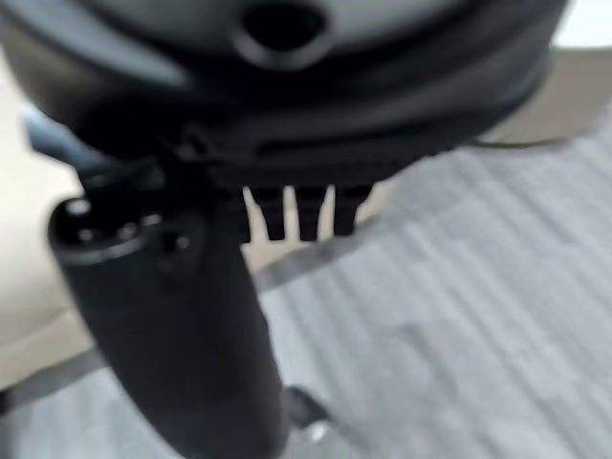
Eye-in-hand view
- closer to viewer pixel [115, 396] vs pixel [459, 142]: pixel [459, 142]
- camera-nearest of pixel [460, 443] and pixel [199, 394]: pixel [199, 394]
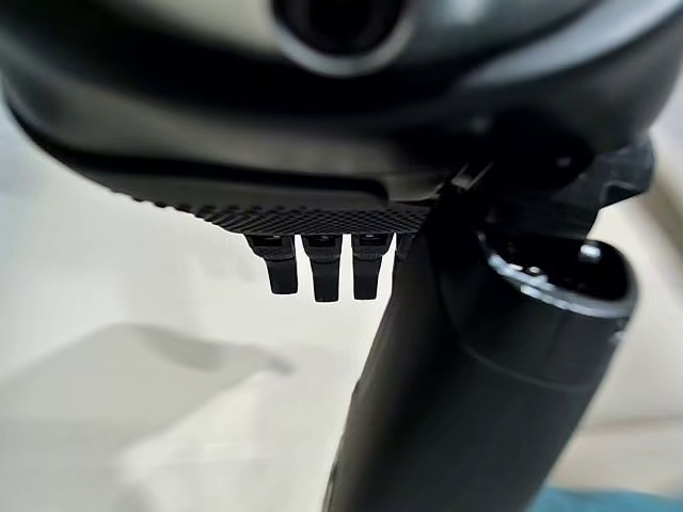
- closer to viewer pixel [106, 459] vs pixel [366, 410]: pixel [366, 410]
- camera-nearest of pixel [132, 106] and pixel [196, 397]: pixel [132, 106]
